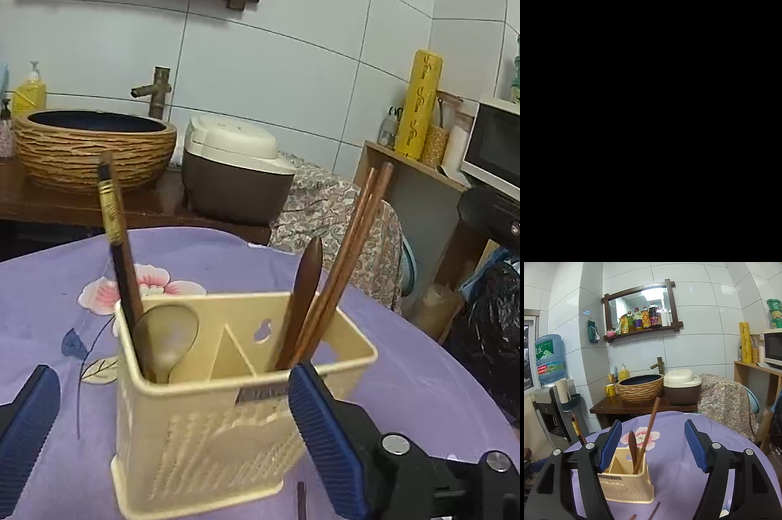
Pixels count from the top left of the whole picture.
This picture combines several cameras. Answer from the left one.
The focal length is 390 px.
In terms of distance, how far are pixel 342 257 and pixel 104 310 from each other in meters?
0.288

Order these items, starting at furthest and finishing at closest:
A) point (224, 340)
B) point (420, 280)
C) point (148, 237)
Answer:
point (420, 280), point (148, 237), point (224, 340)

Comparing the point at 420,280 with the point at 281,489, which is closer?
the point at 281,489

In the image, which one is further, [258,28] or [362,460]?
[258,28]

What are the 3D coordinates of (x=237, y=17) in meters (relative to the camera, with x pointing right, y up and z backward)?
(-0.028, 0.728, -1.006)

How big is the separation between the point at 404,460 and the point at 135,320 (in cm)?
15.6

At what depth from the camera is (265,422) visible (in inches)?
7.86

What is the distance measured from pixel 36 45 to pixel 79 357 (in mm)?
992

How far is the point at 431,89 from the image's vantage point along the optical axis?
106.8cm

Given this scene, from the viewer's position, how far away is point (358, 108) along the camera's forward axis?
1262 mm

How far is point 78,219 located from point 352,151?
0.992 m

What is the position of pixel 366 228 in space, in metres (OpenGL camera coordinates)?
(0.073, 0.021, -0.258)

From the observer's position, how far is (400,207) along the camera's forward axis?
140.6cm

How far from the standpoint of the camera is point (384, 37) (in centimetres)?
116.1

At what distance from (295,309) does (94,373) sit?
206 mm

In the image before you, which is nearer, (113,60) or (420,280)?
(113,60)

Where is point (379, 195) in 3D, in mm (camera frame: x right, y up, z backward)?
(84, 44, -259)

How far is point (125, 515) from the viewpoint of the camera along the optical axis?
0.718 ft

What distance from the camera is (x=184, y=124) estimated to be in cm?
111.5

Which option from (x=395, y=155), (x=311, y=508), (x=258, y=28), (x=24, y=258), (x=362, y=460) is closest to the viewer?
(x=362, y=460)

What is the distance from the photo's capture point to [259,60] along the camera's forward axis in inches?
42.90

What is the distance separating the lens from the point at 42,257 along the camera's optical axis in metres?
0.472

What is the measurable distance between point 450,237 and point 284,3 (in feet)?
2.899
